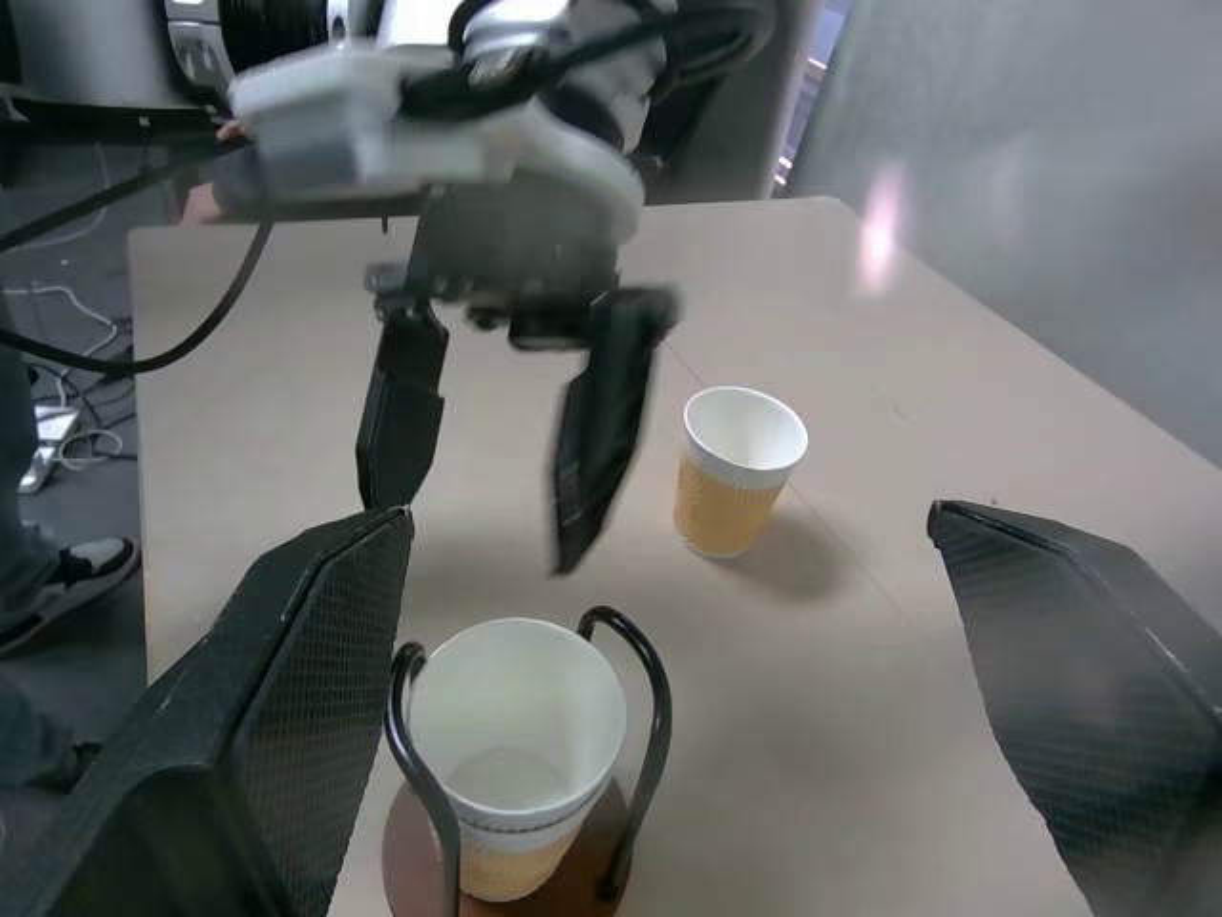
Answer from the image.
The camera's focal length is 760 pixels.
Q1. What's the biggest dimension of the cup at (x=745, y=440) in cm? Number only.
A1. 10.1

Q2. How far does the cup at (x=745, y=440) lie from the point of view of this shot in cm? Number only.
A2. 45.2

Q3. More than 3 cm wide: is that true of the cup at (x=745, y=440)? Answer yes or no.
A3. yes

